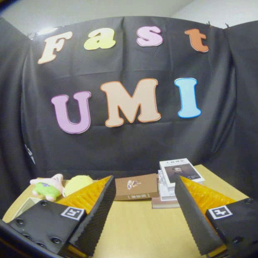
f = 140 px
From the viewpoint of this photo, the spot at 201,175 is 65.9 cm away.
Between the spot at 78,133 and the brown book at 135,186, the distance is 54.7 cm.
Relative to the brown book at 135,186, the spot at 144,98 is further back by 24.2 cm.
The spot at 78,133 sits 88.2 cm from the camera.
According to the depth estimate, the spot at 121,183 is 63.0 cm from the camera.
